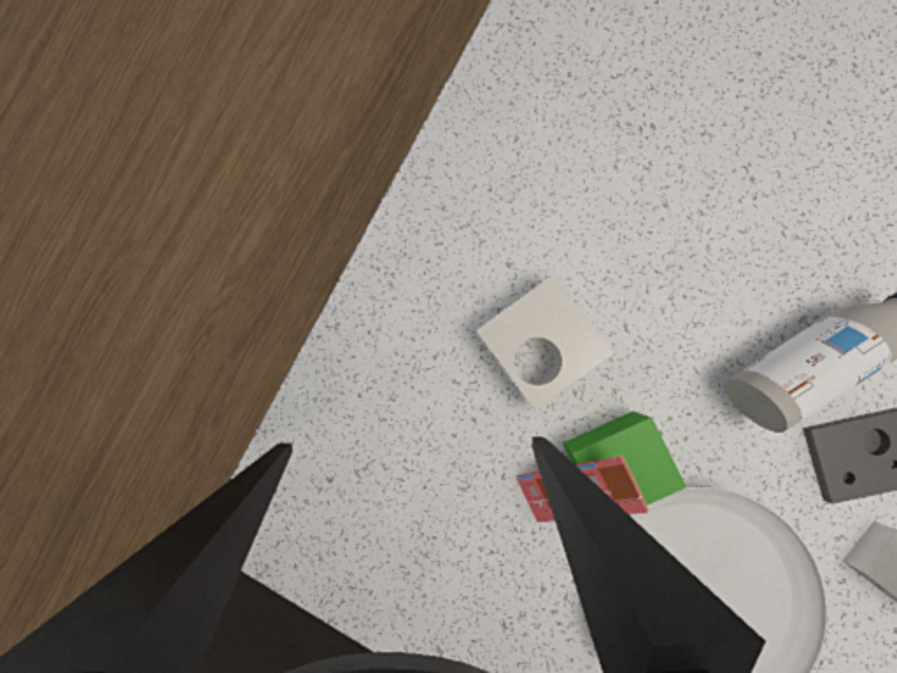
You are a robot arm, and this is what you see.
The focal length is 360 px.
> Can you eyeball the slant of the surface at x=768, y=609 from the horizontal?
0°
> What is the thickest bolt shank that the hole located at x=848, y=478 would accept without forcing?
1.3 centimetres
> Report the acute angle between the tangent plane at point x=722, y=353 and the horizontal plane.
0°
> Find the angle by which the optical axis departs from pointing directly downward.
4°
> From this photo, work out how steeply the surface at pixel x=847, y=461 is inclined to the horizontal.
1°
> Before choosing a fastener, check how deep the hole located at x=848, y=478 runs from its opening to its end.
0.8 centimetres
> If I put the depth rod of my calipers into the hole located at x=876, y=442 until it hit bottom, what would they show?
0.9 centimetres
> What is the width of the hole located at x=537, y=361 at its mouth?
4.8 centimetres
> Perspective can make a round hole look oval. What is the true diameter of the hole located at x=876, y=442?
2.7 centimetres
